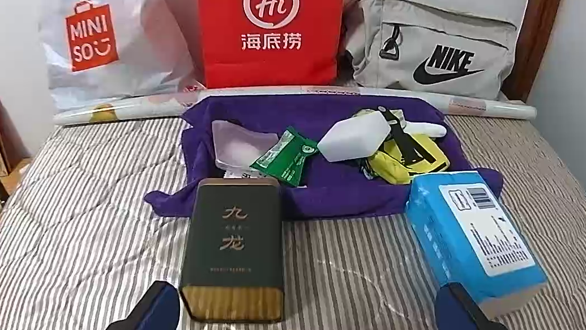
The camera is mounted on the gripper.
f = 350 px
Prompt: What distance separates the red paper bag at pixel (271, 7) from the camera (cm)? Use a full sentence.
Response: From the lens, the red paper bag at pixel (271, 7) is about 47.9 centimetres away.

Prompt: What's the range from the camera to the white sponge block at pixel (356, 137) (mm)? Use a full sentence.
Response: The z-distance from the camera to the white sponge block at pixel (356, 137) is 381 millimetres.

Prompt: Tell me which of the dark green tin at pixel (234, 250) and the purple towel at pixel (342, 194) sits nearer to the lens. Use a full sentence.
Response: For the dark green tin at pixel (234, 250) versus the purple towel at pixel (342, 194), closer to the camera is the dark green tin.

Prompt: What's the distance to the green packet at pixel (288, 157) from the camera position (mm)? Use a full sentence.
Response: The camera is separated from the green packet at pixel (288, 157) by 408 millimetres.

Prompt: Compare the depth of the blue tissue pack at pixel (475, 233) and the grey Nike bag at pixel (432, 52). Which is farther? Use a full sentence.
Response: Comparing the grey Nike bag at pixel (432, 52) and the blue tissue pack at pixel (475, 233), the more distant object is the grey Nike bag.

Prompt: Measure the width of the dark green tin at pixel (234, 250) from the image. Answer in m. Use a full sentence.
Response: The width across the dark green tin at pixel (234, 250) works out to 0.078 metres.

